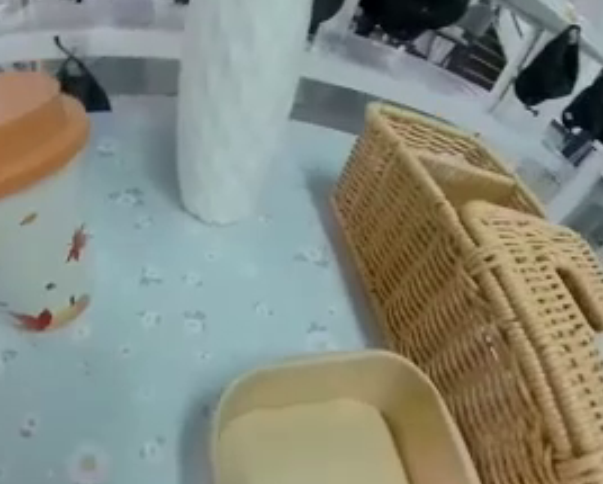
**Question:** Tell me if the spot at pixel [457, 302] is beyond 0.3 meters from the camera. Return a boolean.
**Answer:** false

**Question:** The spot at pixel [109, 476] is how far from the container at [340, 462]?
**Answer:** 0.125 meters

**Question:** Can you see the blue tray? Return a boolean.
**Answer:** false

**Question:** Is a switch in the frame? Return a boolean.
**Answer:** false

